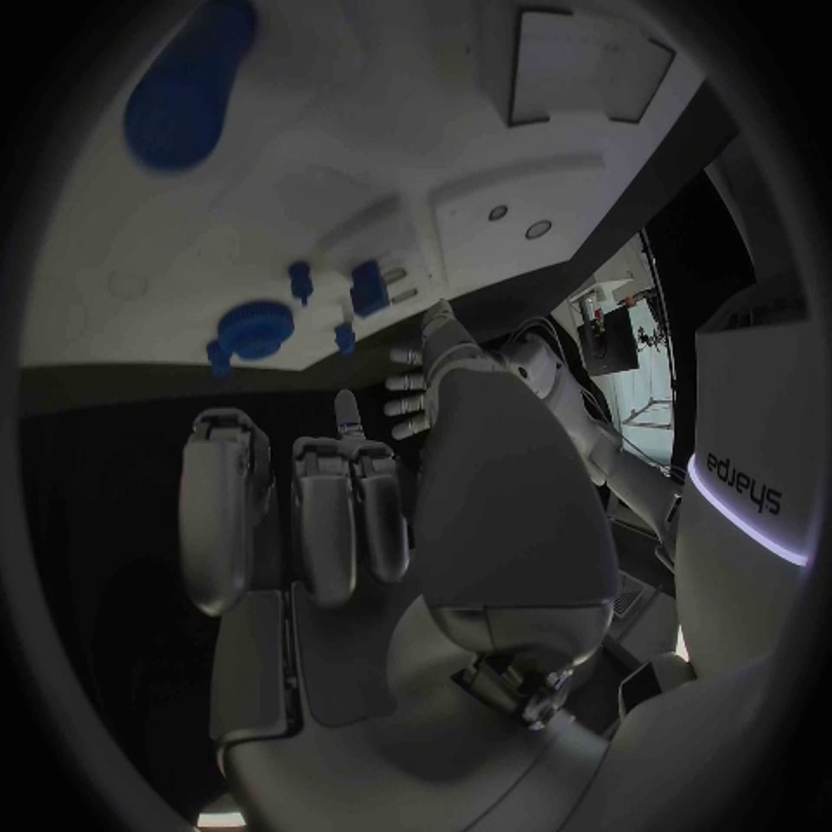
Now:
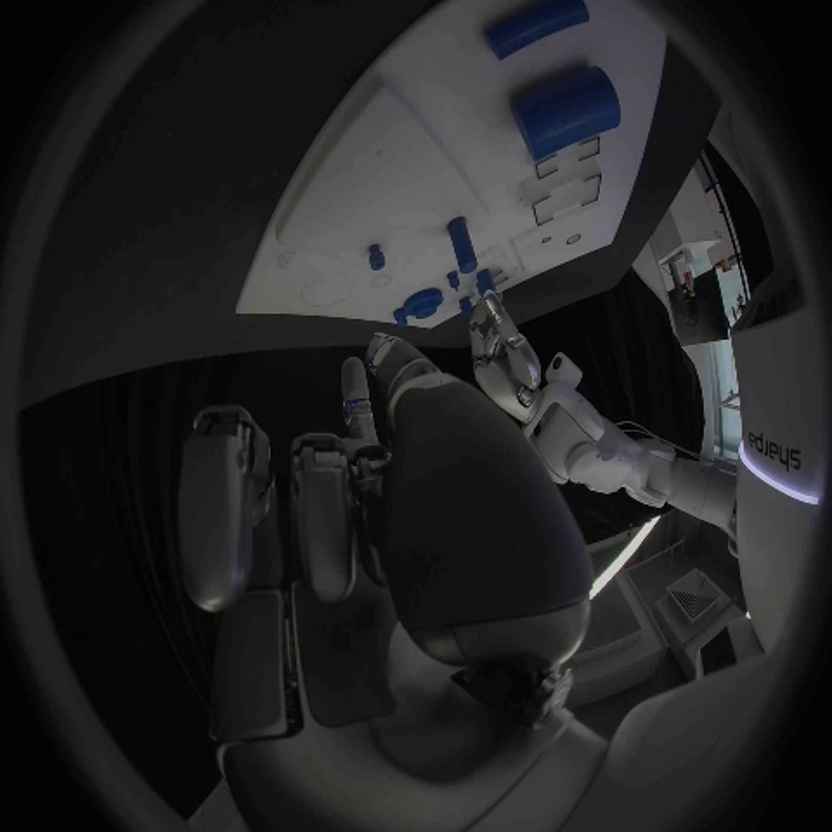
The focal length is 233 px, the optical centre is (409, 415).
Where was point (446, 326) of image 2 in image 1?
[320, 367]
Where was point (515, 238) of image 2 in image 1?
[442, 188]
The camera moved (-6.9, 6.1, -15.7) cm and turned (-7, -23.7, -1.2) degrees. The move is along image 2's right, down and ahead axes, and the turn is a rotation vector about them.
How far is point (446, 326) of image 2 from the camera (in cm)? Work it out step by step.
Same point in image 1: (320, 367)
Lens distortion: too large to triangulate
Depth ≈ 52.9 cm
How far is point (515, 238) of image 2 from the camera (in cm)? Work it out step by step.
Same point in image 1: (442, 188)
Lens distortion: too large to triangulate
Depth ≈ 23.0 cm
